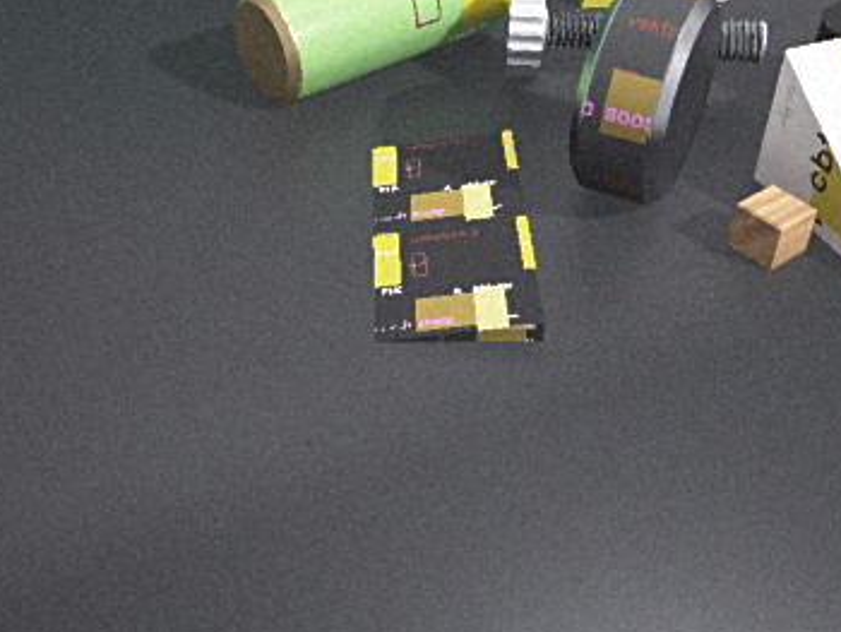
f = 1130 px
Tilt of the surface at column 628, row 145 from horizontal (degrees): 88
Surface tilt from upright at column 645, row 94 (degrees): 29
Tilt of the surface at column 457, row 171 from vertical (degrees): 81
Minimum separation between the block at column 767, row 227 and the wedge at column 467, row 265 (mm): 78
